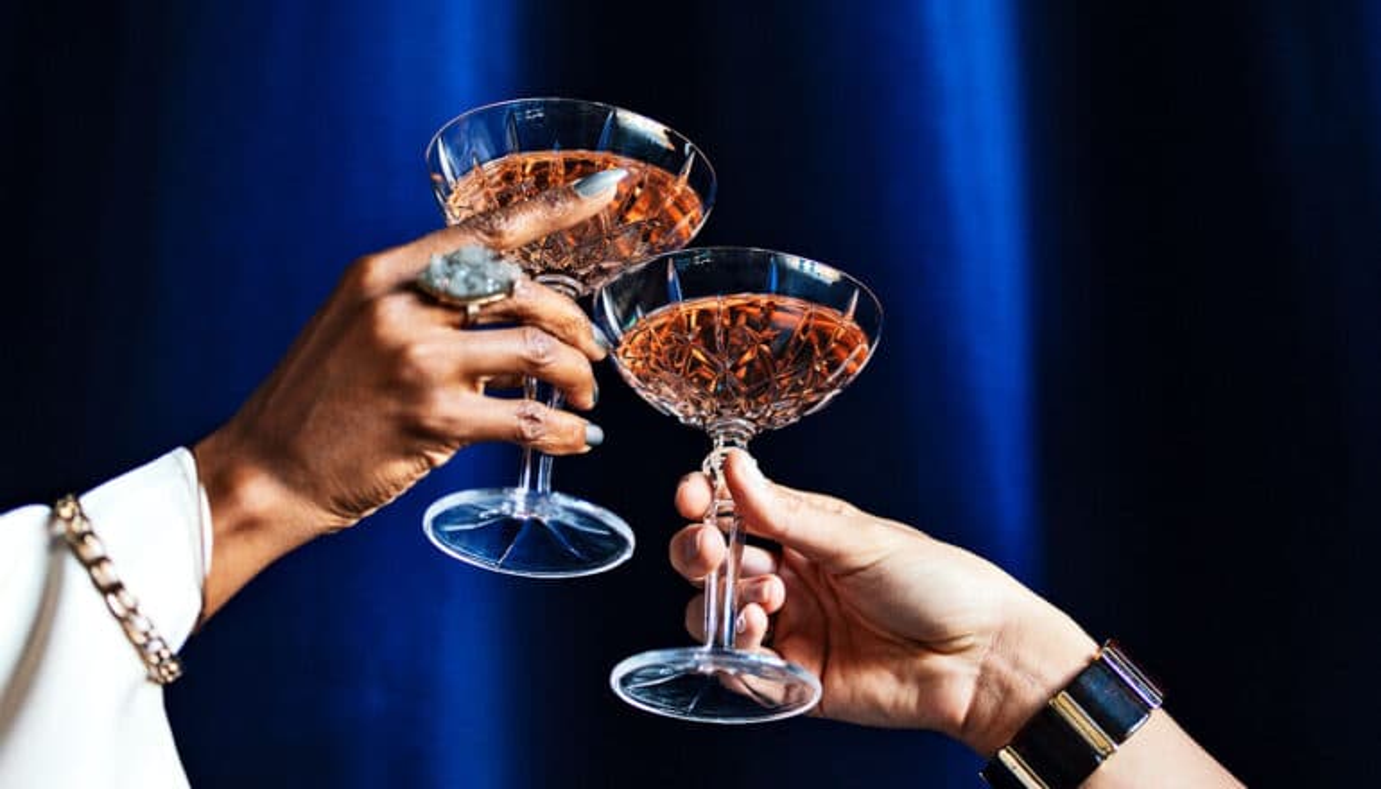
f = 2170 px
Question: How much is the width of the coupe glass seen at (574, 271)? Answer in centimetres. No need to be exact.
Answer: 8

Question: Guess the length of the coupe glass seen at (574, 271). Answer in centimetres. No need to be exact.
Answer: 16

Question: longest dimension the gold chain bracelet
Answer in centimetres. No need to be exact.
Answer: 6

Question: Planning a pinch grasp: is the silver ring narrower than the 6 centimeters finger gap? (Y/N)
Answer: Y.

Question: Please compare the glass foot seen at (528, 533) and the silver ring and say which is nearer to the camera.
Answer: silver ring

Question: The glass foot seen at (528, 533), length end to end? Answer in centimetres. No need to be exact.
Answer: 7

